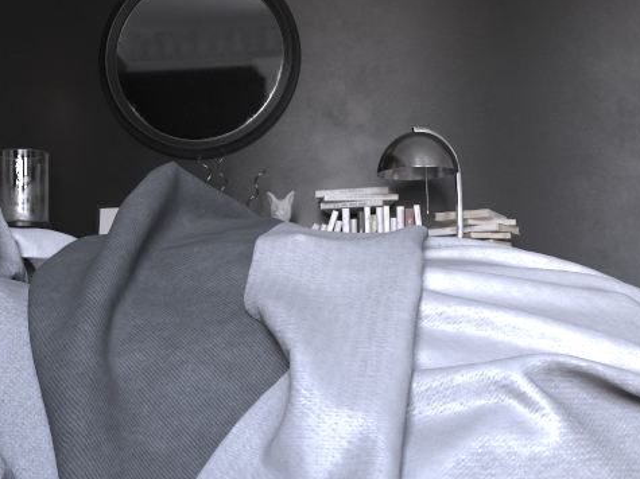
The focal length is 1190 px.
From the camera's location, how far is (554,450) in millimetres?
1200

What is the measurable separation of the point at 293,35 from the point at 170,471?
170 inches

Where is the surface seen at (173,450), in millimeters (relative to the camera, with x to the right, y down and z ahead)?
(-154, 221, 1239)

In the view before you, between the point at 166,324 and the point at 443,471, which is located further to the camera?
the point at 166,324

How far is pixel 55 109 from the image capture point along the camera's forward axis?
5442 millimetres

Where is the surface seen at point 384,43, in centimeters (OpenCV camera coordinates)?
(28, -87, 542)

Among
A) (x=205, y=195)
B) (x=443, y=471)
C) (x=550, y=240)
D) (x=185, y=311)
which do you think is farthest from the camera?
(x=550, y=240)

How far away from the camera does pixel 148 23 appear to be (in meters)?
5.44

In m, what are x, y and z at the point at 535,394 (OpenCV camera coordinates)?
(0.21, 0.16, 1.22)

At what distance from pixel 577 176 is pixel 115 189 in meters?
2.04

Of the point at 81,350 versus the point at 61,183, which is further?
the point at 61,183

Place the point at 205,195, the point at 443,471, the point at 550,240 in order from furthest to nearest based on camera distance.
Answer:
the point at 550,240 → the point at 205,195 → the point at 443,471

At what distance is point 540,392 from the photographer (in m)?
1.23

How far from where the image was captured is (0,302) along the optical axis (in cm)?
148

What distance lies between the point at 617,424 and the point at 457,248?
47 cm

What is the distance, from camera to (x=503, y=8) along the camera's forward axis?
5.41 meters

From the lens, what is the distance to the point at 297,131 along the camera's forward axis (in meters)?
5.39

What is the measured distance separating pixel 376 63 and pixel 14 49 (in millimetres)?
1675

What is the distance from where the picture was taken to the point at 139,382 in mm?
1303

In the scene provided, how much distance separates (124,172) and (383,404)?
4.33 meters

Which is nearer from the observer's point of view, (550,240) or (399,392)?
(399,392)

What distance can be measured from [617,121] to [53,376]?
4401 millimetres

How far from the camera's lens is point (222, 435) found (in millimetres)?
1256
